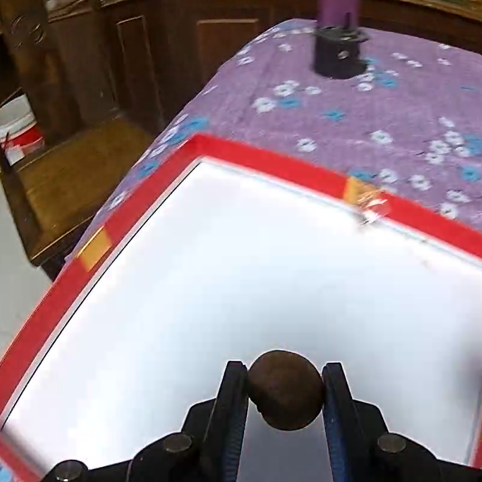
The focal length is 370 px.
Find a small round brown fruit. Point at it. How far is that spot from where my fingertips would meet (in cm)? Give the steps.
Where the fingertips would meet: at (283, 374), depth ≈ 13.1 cm
Small round brown fruit: at (287, 389), depth ≈ 11.0 cm
Ahead = object depth - fingertip depth = 11.0 - 13.1 = -2.1 cm
Right of the fingertips ≈ 0.1 cm
Down from the fingertips ≈ -0.1 cm
Distance = sqrt(ahead^2 + right^2 + down^2) = sqrt((-2.1)^2 + 0.1^2 + (-0.1)^2) = 2.1 cm
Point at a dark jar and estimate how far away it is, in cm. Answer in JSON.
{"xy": [340, 52], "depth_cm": 38.8}
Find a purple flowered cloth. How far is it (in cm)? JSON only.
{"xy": [409, 112], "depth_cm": 37.8}
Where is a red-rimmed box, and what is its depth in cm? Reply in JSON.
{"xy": [271, 166], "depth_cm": 27.0}
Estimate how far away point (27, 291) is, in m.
1.10
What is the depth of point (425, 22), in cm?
94.8
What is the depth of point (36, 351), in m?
0.18
